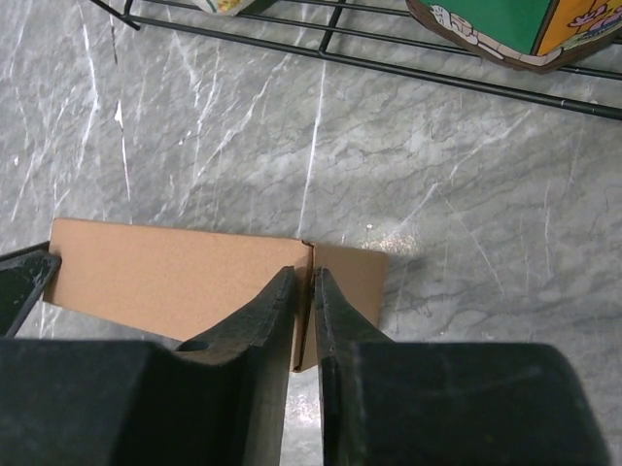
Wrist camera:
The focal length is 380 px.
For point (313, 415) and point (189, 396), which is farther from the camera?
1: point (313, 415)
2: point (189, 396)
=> 1
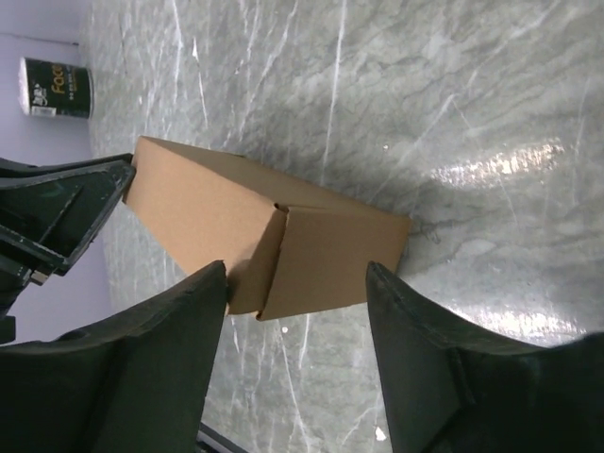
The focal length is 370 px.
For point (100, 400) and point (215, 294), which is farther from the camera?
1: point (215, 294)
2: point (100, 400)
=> 1
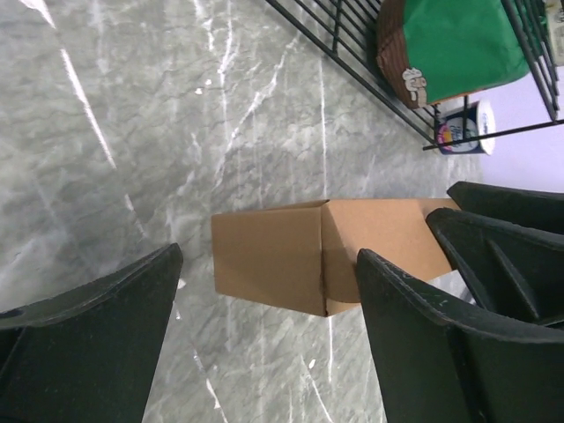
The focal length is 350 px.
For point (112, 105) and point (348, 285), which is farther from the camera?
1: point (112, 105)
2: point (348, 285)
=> 1
